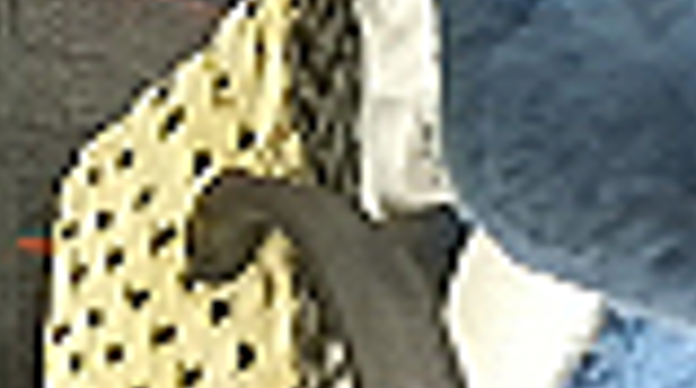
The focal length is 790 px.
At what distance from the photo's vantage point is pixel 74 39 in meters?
0.90

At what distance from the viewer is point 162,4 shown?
100.2 cm

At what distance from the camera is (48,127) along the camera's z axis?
85.3 centimetres

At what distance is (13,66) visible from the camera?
2.759ft

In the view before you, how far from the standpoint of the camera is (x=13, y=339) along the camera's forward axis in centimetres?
77.1

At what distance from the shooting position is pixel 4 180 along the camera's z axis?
804 mm

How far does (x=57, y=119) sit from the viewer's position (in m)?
0.86

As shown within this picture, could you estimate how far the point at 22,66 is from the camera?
33.38 inches

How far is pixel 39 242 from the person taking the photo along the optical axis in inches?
31.53
